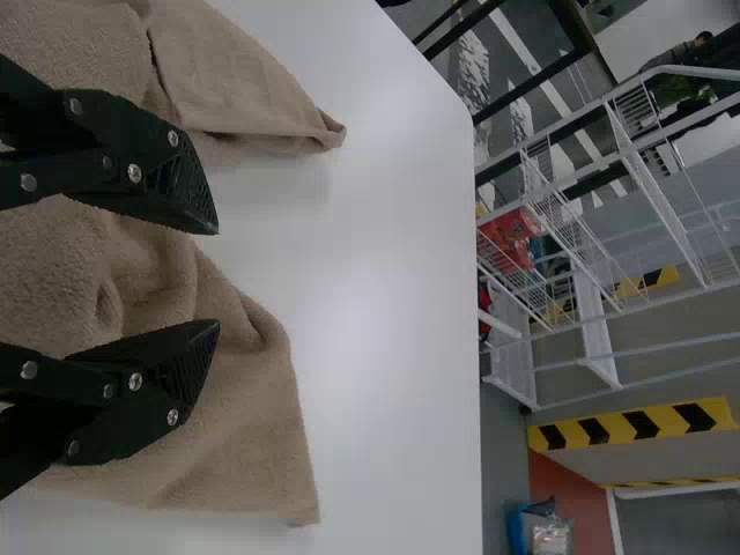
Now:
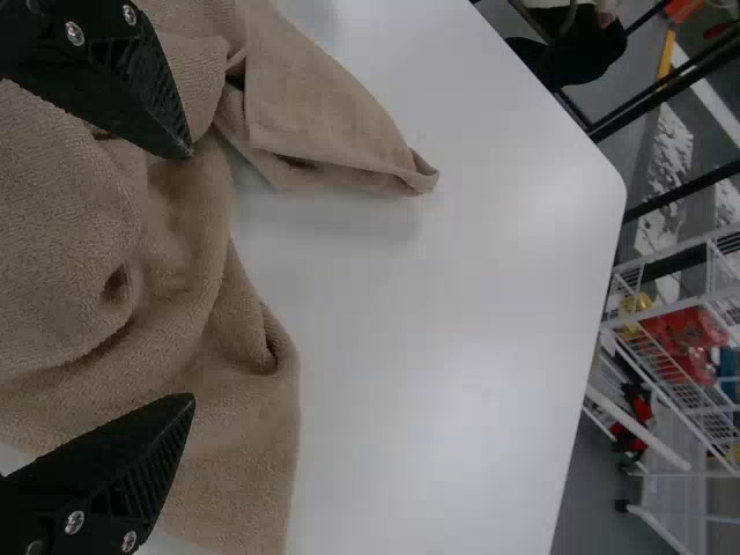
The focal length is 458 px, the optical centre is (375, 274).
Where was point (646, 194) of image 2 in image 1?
hidden
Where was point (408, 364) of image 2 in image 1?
[356, 309]
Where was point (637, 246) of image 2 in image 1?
hidden
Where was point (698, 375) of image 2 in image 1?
[523, 262]
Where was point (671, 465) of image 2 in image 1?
[508, 337]
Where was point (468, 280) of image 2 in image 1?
[380, 223]
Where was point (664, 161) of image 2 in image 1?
[469, 76]
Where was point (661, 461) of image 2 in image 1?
[502, 336]
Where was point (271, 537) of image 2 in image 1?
[303, 484]
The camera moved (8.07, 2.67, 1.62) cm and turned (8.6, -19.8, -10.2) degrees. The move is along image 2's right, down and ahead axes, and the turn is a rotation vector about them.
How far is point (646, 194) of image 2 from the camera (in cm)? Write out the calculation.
Match in image 1: hidden, so can't triangulate
Estimated depth: about 274.4 cm
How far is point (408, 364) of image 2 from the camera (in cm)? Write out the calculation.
Match in image 1: (356, 309)
Lens distortion: small
Without the rotation = (356, 309) rotated by (-8.6, 19.8, 10.2) degrees = (507, 394)
Parallax in x = 507 - 408 = 99 px
Pixels from centre = 507 - 375 = 132 px
Depth = (focal length * move right - pixels from centre * move ahead) / parallax = (458 * 8.07 - 132 * 1.62) / 99 = (3696.06 - 213.84) / 99 = 3482.22 / 99 = 35.2 cm
